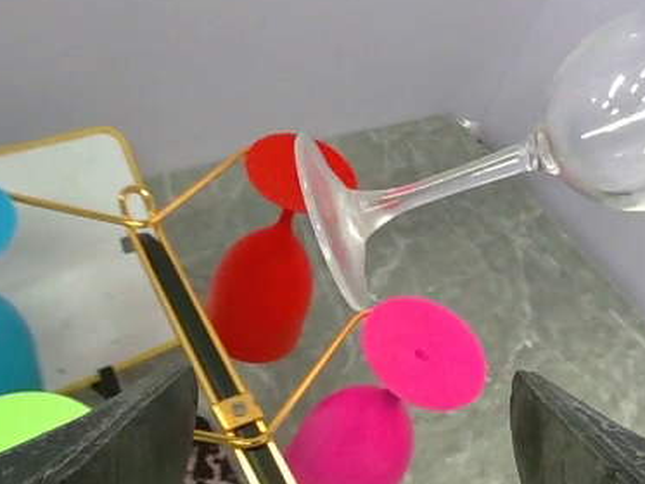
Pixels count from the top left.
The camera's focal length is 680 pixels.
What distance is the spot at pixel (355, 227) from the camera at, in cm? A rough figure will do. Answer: 25
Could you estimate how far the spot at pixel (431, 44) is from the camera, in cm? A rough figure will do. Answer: 90
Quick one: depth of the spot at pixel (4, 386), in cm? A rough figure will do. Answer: 41
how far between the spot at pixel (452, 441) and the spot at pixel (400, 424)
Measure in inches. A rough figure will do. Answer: 11
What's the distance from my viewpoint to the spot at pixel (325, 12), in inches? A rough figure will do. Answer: 30
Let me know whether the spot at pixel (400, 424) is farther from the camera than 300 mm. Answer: yes
